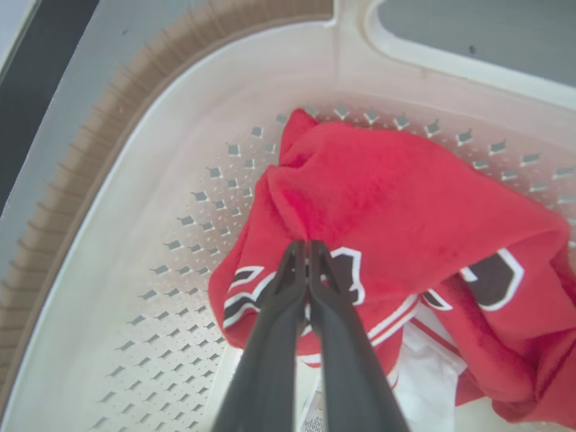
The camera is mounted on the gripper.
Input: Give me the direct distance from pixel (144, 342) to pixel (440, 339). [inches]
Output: Roughly 6.1 in
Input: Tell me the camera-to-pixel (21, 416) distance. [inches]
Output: Roughly 4.2 in
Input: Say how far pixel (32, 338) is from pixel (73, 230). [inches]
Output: Roughly 1.6 in
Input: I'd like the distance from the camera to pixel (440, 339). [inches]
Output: Roughly 6.2 in
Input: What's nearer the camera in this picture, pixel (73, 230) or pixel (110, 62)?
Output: Pixel (73, 230)
